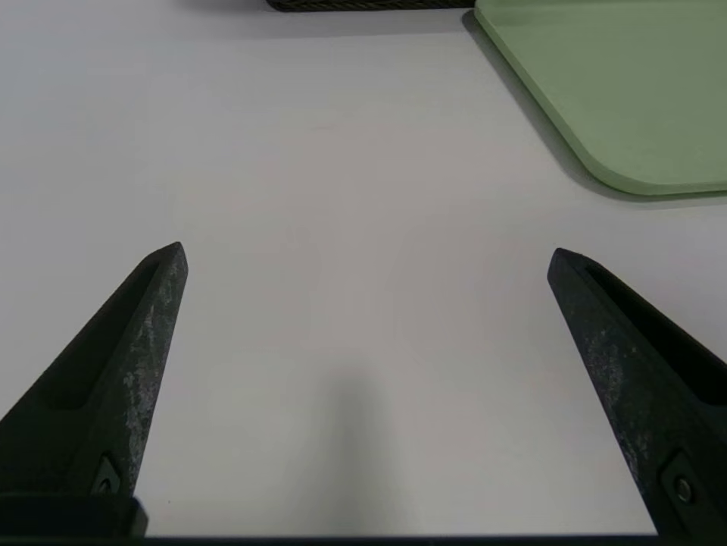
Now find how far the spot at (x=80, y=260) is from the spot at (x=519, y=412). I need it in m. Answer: 0.212 meters
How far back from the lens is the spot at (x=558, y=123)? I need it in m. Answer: 0.320 meters
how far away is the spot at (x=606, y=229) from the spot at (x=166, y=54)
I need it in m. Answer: 0.331 meters
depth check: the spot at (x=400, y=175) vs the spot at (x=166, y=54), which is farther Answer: The spot at (x=166, y=54)
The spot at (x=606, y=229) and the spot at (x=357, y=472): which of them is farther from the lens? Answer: The spot at (x=606, y=229)
